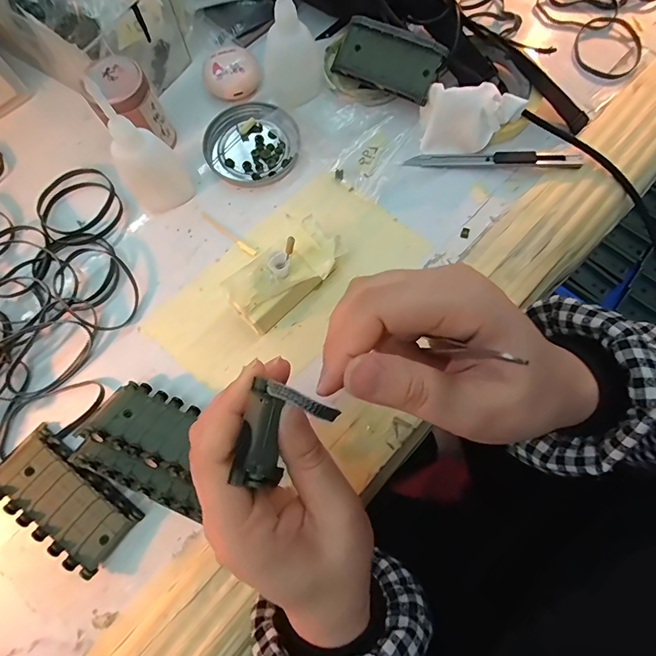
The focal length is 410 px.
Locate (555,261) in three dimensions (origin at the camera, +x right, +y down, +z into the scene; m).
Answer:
(0.177, -0.052, 0.310)

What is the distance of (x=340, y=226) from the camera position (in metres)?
0.32

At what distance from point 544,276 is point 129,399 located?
0.31 metres

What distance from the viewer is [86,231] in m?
0.32

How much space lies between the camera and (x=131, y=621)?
260 mm

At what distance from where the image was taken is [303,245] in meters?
0.28

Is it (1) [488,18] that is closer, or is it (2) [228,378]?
(2) [228,378]

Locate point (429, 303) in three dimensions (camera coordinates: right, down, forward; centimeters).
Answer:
(3.9, -1.0, 15.5)

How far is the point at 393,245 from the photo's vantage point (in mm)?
318

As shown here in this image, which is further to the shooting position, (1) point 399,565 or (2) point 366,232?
(2) point 366,232

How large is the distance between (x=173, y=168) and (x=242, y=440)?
226 millimetres

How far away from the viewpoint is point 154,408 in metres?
0.28

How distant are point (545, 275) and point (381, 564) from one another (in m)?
0.23

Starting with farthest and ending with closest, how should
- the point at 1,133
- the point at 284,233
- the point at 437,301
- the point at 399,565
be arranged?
the point at 1,133 > the point at 284,233 > the point at 399,565 > the point at 437,301

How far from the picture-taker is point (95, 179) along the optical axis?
0.34m

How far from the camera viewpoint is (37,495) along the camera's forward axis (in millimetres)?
266

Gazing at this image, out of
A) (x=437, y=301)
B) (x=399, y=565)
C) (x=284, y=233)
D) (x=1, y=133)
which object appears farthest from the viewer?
(x=1, y=133)

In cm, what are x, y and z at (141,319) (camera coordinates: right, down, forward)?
(-13.8, -0.7, 30.9)

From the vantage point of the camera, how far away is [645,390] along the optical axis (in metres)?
0.18

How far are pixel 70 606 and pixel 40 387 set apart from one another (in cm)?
14.1

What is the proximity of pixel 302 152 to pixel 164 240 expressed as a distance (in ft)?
0.44

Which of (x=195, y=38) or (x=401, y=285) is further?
(x=195, y=38)

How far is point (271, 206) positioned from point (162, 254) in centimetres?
9.4
